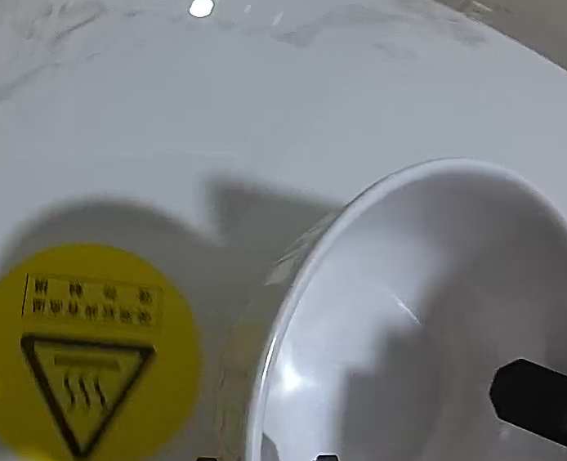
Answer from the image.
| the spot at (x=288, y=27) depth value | 33cm |
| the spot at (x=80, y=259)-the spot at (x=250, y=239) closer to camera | the spot at (x=80, y=259) |
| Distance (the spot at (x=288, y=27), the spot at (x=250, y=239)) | 17cm |
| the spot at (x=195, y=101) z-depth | 27cm |
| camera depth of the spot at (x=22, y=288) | 19cm |
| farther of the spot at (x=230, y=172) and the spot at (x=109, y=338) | the spot at (x=230, y=172) |
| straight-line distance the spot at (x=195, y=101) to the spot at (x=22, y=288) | 14cm |
